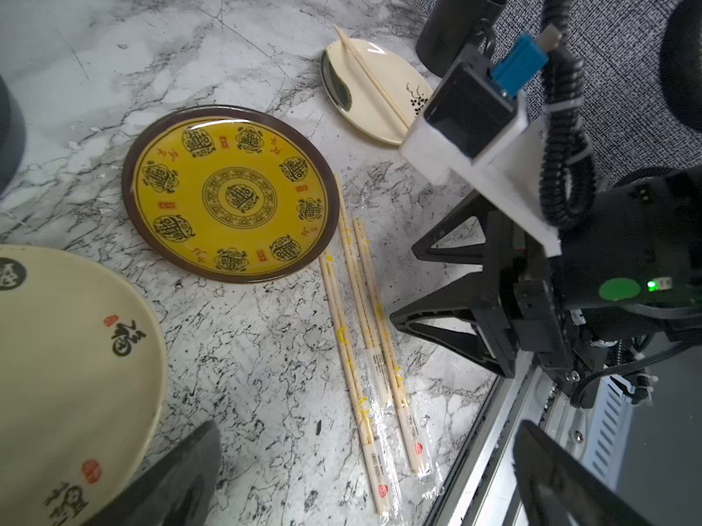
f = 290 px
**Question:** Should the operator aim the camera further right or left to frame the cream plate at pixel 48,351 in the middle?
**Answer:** left

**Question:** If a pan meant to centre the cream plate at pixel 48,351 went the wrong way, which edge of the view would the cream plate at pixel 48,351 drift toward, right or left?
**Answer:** left

